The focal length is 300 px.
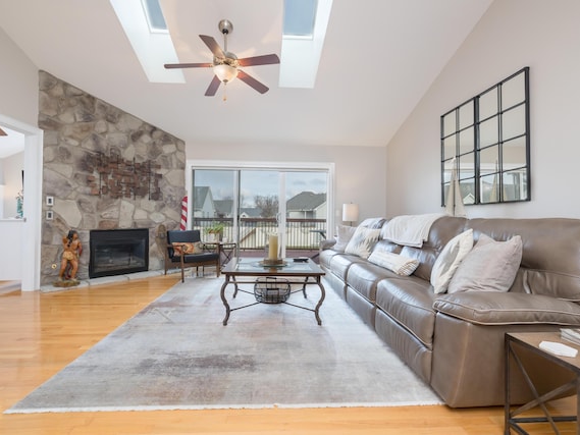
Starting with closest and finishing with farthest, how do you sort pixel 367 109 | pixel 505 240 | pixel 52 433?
pixel 52 433
pixel 505 240
pixel 367 109

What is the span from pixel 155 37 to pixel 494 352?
4.76 metres

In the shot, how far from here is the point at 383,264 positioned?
3.12 metres

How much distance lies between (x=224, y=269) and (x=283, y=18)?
2.98m

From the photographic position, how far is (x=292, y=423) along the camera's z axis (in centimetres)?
145

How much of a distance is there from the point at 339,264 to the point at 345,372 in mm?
1786

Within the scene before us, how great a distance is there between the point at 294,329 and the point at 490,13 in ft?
12.5

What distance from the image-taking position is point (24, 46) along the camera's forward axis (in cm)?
349

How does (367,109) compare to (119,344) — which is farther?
(367,109)

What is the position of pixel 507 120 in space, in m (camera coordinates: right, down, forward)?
(2.15, -0.96, 3.04)

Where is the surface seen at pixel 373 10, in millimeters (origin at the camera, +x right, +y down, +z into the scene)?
(888, -2211, 3214)

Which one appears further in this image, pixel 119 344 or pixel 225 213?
pixel 225 213

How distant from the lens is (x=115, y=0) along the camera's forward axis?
3164 mm

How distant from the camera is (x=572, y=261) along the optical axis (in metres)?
1.75

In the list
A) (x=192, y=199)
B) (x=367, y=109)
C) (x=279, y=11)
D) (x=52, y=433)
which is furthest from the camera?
(x=192, y=199)

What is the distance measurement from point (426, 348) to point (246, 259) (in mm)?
2219

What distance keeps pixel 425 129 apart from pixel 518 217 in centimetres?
202

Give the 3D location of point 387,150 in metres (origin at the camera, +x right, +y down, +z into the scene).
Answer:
(1.86, -1.29, 5.77)

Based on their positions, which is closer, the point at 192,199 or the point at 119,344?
the point at 119,344

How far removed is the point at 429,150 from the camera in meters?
4.36

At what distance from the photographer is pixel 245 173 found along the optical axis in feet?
18.8

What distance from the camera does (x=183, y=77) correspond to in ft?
13.4

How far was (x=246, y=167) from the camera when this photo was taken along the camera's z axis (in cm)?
567
